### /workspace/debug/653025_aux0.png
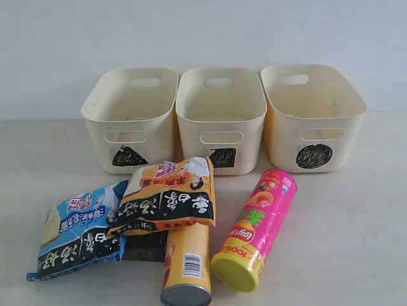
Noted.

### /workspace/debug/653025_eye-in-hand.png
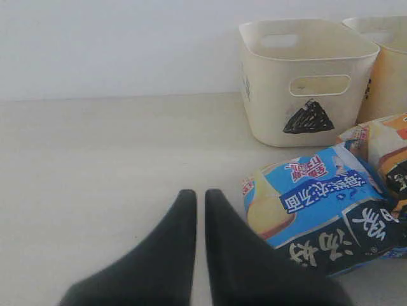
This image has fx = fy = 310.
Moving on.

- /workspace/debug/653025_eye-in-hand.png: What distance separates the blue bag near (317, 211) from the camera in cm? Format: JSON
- {"value_cm": 24.3}
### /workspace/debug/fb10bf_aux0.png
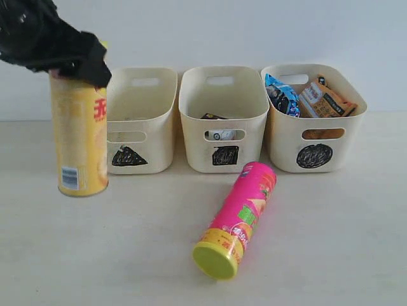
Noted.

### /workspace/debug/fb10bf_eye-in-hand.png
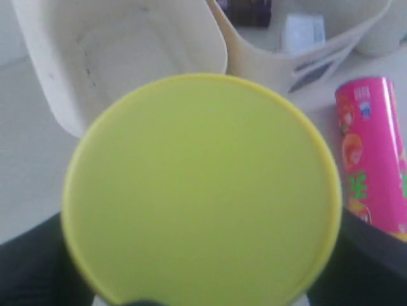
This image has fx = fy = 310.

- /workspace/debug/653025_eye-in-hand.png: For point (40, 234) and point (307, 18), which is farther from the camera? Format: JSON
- {"value": "point (307, 18)"}
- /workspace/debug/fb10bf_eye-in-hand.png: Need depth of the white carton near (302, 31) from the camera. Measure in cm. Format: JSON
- {"value_cm": 38.6}
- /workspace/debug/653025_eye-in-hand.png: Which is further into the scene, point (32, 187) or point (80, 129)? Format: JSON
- {"value": "point (80, 129)"}
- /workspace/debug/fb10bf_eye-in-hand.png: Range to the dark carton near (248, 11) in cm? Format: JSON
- {"value_cm": 45.4}
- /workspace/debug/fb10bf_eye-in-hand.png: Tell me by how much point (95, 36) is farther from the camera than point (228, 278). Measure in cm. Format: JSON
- {"value_cm": 42.7}
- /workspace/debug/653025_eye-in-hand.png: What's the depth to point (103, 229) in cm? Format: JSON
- {"value_cm": 35.9}
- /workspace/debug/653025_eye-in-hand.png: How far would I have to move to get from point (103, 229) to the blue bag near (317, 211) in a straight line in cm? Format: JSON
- {"value_cm": 23.8}
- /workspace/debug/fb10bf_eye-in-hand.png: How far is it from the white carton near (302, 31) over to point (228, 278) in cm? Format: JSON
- {"value_cm": 38.3}
